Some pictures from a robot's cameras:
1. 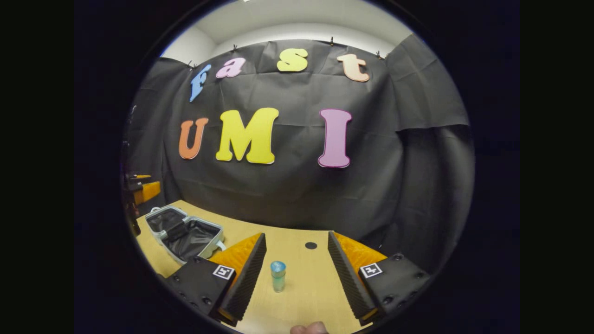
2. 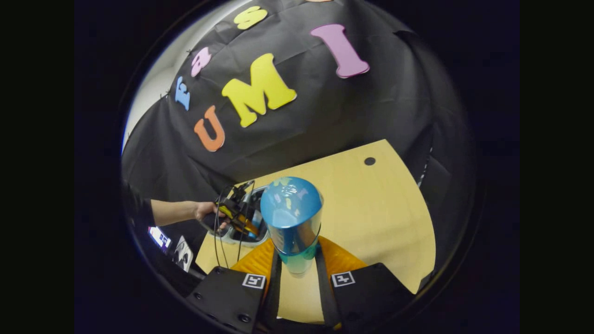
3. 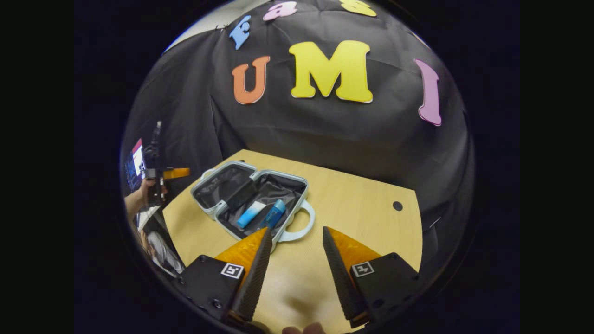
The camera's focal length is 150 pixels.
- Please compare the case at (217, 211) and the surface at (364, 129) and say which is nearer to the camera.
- the case at (217, 211)
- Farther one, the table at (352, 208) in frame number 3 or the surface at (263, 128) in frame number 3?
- the surface at (263, 128) in frame number 3
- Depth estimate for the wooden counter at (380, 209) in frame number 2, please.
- approx. 38.1 cm
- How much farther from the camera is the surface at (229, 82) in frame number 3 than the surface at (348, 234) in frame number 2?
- 34.2 cm
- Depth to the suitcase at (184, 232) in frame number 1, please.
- approx. 44.2 cm
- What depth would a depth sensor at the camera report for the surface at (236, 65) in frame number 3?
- approx. 60.3 cm
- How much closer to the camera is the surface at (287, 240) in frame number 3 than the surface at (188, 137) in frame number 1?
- 40.7 cm
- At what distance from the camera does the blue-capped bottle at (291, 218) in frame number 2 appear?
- approx. 6.9 cm
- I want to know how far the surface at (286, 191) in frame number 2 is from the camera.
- approx. 8.0 cm
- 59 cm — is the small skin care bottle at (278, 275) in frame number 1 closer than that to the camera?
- yes
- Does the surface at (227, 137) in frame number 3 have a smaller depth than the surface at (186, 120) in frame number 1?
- no
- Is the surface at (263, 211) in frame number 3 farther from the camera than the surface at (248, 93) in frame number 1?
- no
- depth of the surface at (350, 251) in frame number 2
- approx. 31.8 cm
